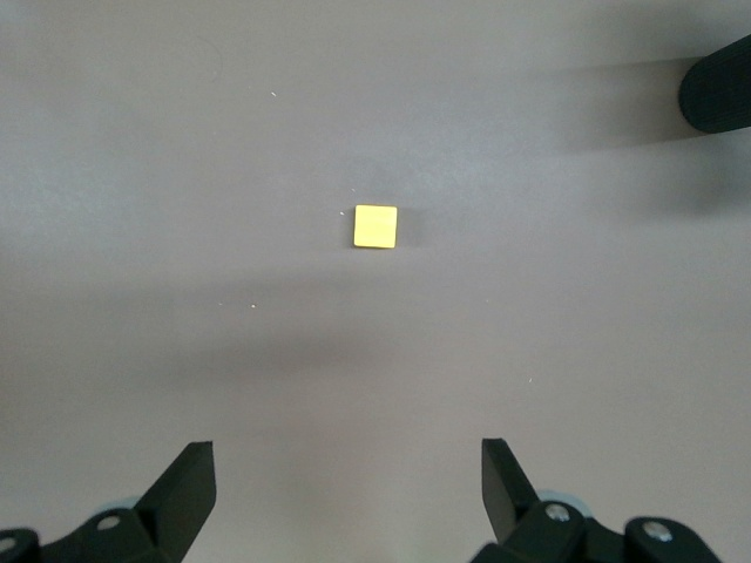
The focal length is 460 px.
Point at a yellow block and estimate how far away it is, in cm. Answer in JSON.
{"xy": [373, 219], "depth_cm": 54.9}
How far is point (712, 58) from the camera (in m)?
0.527
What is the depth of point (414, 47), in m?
0.565
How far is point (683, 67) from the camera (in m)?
0.566
